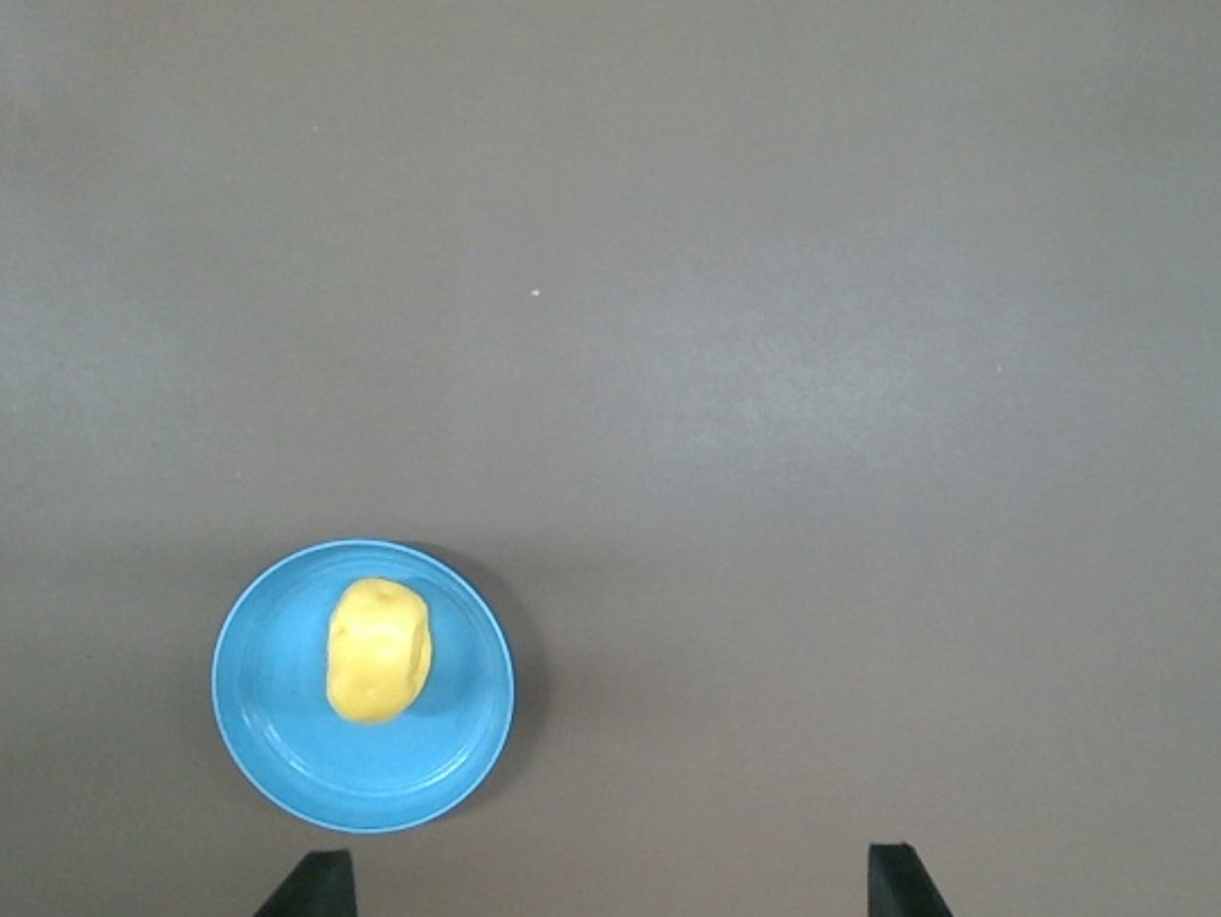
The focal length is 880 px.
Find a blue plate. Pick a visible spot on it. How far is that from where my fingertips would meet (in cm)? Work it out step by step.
Where the fingertips would meet: at (612, 861), depth ≈ 16.4 cm
Blue plate: at (361, 778), depth ≈ 59.4 cm
Ahead = object depth − fingertip depth = 59.4 − 16.4 = 43.0 cm
Right of the fingertips ≈ -20.0 cm
Down from the fingertips ≈ 10.0 cm
Straight-line distance = √(ahead² + right² + down²) = √(43.0² + (-20.0)² + 10.0²) = 48.5 cm
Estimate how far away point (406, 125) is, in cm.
55.5
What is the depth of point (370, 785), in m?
0.59
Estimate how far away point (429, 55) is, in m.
0.55
